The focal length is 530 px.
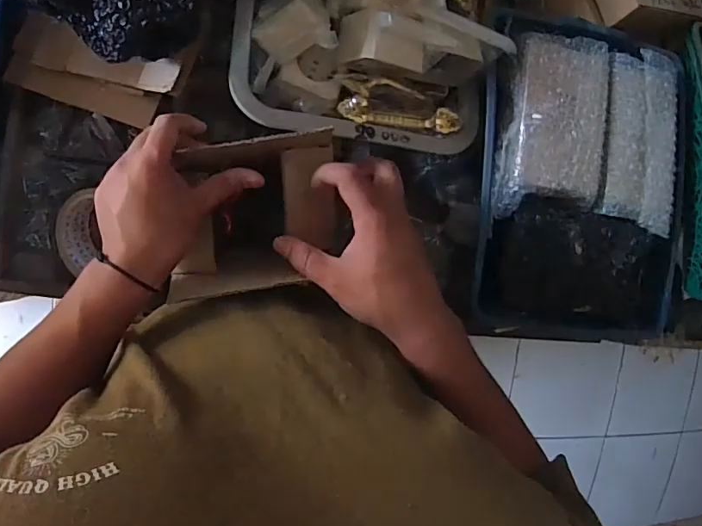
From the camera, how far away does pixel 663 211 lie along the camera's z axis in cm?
45.4

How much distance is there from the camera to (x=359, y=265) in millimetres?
349

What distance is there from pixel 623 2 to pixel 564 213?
0.694 feet

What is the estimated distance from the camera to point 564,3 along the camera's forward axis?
0.466 metres

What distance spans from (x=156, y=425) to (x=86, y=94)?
367 millimetres

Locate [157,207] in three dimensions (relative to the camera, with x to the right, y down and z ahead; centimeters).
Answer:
(-12.4, -3.7, 32.5)

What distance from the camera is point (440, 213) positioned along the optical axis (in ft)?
1.825

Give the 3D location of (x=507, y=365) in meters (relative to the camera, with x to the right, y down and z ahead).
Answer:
(0.447, 0.275, 1.420)

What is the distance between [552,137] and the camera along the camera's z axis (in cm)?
44.2

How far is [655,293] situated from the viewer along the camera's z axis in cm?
48.0

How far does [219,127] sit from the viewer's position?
19.82 inches

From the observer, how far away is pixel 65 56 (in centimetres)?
42.5

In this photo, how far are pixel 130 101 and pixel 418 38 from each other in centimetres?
26.9

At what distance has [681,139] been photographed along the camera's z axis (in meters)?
0.455

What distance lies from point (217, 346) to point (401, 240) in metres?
0.137

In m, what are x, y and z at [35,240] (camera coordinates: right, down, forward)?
(-0.311, -0.024, 0.460)
